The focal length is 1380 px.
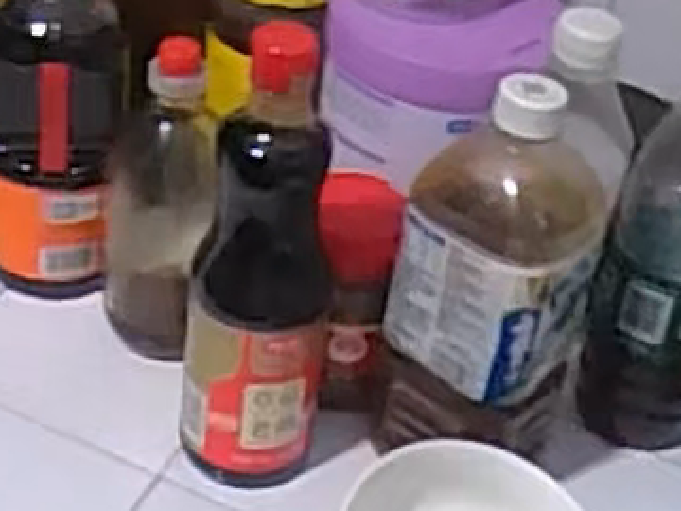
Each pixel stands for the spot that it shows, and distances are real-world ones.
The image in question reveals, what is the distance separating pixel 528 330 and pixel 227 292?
5.42 inches

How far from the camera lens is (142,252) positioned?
0.77m

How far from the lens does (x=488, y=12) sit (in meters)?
0.75

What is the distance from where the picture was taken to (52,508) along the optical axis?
0.69 meters

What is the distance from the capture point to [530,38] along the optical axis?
72.7 cm

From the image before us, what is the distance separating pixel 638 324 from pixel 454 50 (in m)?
0.17

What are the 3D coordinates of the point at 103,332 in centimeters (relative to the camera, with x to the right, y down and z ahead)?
(-13.5, 4.4, 78.1)

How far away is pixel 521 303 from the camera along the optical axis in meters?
0.63

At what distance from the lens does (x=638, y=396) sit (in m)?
0.75

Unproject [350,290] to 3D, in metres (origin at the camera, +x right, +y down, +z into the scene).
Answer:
(0.005, 0.017, 0.712)

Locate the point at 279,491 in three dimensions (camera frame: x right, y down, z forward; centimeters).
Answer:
(-3.2, 11.8, 71.0)

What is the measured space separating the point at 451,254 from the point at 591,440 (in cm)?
19.2

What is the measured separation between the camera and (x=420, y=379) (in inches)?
26.88

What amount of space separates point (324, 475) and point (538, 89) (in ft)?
0.76

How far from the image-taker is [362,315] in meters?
0.72

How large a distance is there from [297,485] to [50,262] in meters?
0.20

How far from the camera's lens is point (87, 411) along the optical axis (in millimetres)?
738
